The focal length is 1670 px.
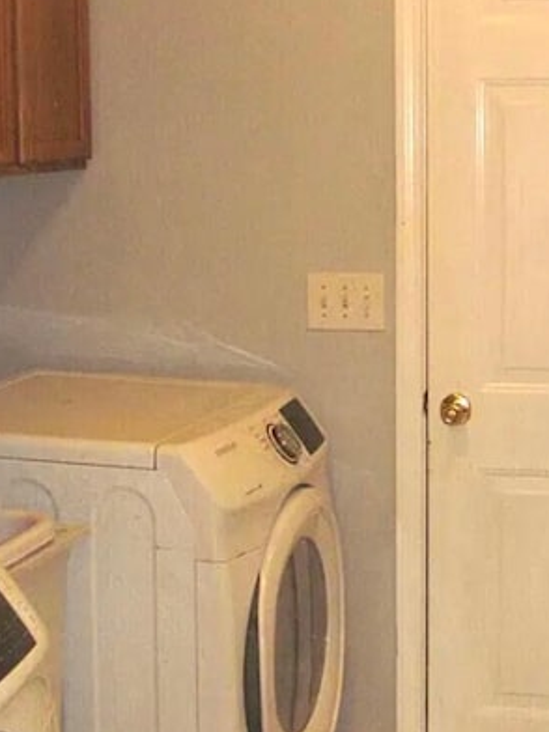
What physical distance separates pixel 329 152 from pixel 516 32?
45cm

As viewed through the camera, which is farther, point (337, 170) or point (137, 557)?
point (337, 170)

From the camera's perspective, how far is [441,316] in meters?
3.43

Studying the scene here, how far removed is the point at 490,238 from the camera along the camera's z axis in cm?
339

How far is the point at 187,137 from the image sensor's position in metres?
3.52

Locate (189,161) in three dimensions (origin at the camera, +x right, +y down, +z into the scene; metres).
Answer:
(-0.18, -0.43, 3.53)

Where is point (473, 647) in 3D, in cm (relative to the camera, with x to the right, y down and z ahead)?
(42, 59, 351)

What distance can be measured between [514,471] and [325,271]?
571 millimetres

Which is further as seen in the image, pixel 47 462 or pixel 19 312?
pixel 19 312

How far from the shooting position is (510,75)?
334 centimetres

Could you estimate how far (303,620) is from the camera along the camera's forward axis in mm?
3294

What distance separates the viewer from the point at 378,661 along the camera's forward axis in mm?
3557

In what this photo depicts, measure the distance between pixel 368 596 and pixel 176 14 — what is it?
4.23 feet

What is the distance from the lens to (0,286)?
12.1 ft

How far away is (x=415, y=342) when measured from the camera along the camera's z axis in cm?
344

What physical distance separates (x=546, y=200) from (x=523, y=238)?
9cm

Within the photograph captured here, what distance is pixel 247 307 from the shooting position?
3.53m

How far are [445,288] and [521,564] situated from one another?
0.60 meters

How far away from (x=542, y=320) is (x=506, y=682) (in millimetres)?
773

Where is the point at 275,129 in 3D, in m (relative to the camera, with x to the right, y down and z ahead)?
(0.00, -0.49, 3.47)
